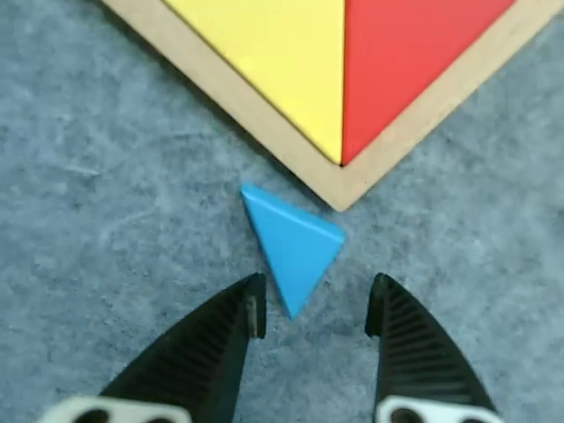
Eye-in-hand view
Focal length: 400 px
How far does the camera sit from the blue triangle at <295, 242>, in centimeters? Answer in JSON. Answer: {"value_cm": 11.9}
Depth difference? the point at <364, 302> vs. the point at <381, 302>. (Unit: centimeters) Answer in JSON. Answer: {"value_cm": 2.5}
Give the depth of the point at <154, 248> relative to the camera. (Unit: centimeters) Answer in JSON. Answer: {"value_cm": 13.0}
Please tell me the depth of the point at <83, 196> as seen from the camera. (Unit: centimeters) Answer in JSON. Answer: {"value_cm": 12.3}
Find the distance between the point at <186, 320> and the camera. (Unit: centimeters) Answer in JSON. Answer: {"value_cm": 10.0}
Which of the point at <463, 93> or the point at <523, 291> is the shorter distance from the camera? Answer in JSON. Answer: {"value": "point at <463, 93>"}
